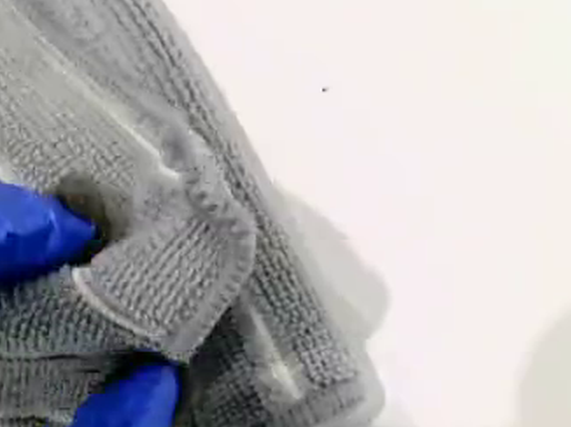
Camera-to-tabletop near (x=498, y=88) range? (in cm) Digits only.
=> 14.8
what depth is the spot at pixel (x=431, y=279) at
(in cm) Digits only.
=> 15.2
Estimate how far the spot at pixel (x=431, y=279) lies from the spot at pixel (x=119, y=6) in the physical scene. (in cm) Digits only.
=> 8.0
Give me the range from the camera to the spot at pixel (x=119, y=6). (in cm) Digits only.
=> 15.7
Kindly provide the distance between the tabletop near (x=498, y=88) and the spot at pixel (x=190, y=107). (in cm) Digits only.
=> 5.7
Estimate how far from the lens the spot at pixel (x=344, y=172) is. (in cm) Digits only.
=> 15.6
The spot at pixel (x=552, y=363) from the spot at pixel (x=344, y=172), distance? (in cm) Digits only.
=> 5.2
